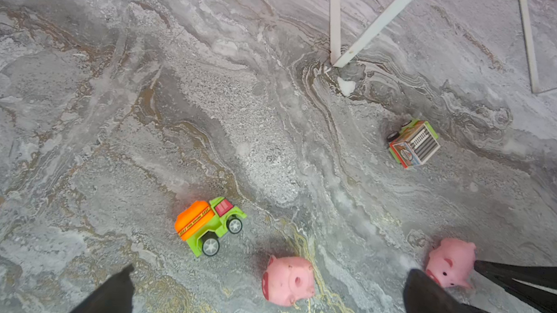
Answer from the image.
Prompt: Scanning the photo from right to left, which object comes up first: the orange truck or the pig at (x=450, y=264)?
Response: the pig

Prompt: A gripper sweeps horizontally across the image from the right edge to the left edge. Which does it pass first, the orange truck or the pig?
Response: the pig

